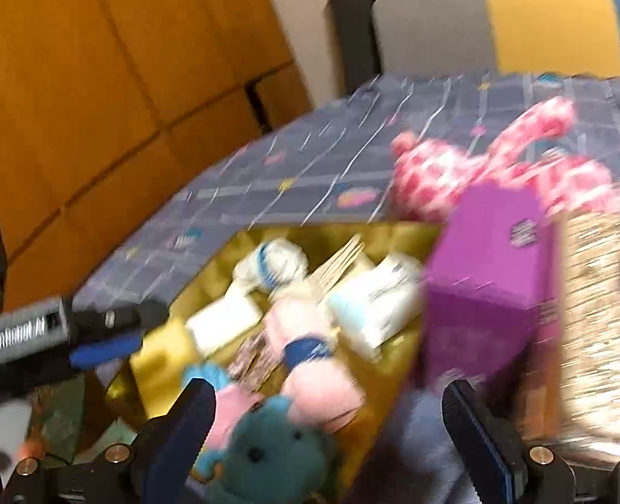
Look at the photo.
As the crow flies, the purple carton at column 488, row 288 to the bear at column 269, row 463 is 15.0 centimetres.
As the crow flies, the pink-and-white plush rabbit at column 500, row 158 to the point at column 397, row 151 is 11.8 centimetres.
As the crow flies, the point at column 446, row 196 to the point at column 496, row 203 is 11.5 centimetres.
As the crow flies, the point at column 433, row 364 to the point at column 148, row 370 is 25.1 centimetres.
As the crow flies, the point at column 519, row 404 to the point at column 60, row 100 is 104.7 centimetres.
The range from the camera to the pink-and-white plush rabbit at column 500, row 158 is 27.0 centimetres.
